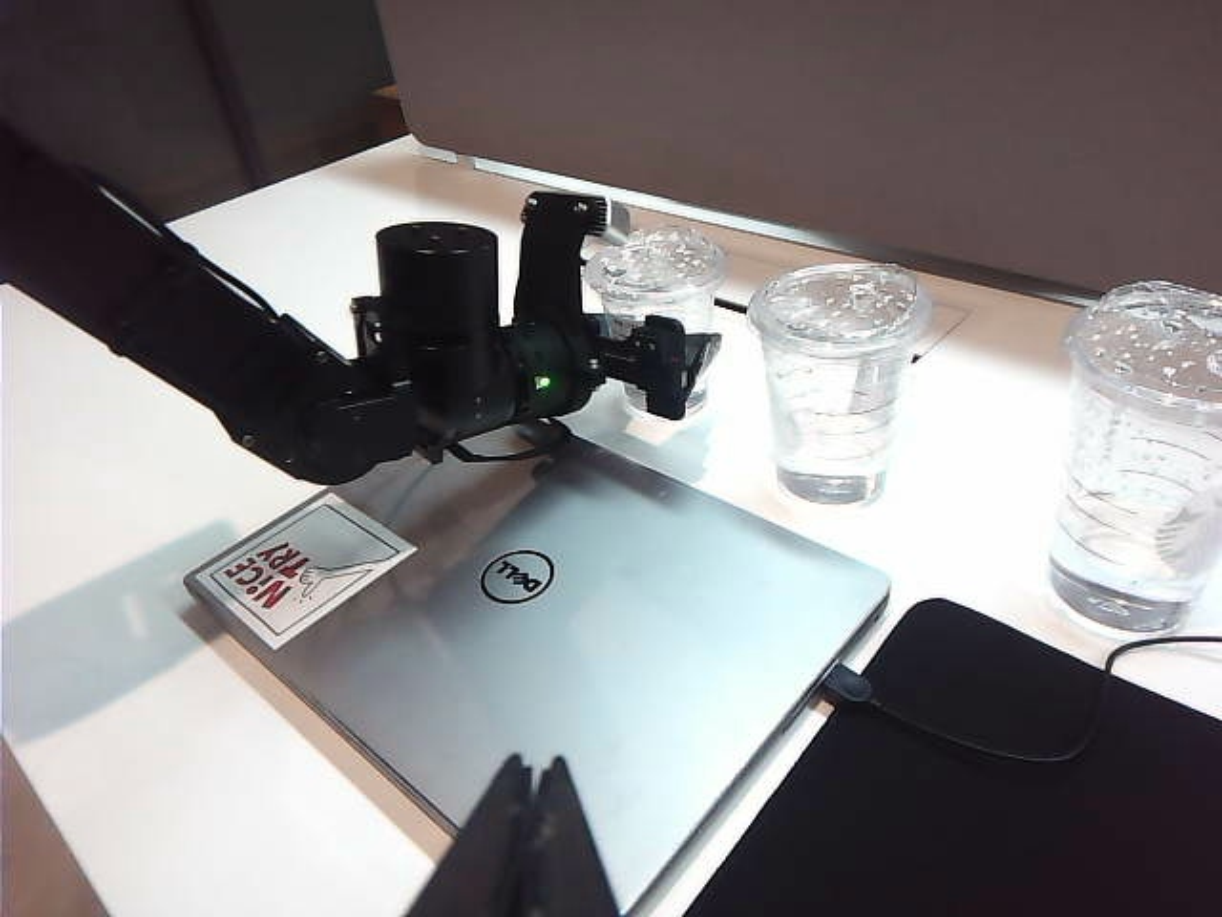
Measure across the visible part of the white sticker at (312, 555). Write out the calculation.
Physical size ≈ 9.4 cm
Opposite edges: (229, 614), (370, 516)
Apparent size = √((370 - 229)² + (614 - 516)²) = 172 px
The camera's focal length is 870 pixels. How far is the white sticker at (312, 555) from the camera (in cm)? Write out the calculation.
Depth = focal length · physical size / apparent size = 870 · 9.4 / 172 = 47.5 cm
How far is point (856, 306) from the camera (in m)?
0.46
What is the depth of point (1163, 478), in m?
0.36
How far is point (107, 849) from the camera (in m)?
0.38
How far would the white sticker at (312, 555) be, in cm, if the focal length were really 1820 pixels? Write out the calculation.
Depth = focal length · physical size / apparent size = 1820 · 9.4 / 172 = 99.5 cm
